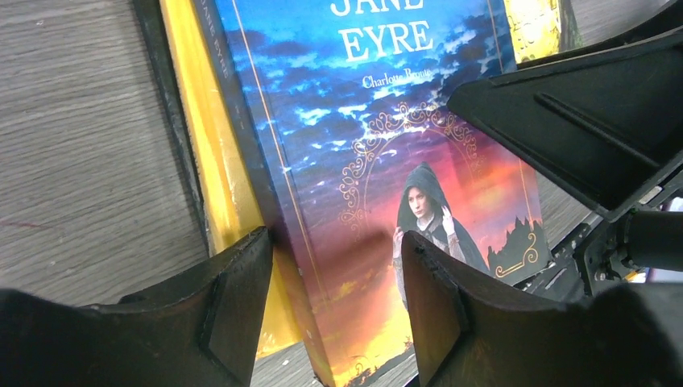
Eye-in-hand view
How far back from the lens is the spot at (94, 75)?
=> 14.7 cm
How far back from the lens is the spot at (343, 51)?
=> 14.2 cm
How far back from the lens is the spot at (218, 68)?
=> 13.3 cm
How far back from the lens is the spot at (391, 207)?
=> 15.3 cm
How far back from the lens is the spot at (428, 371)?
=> 10.2 cm
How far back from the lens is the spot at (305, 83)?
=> 13.4 cm
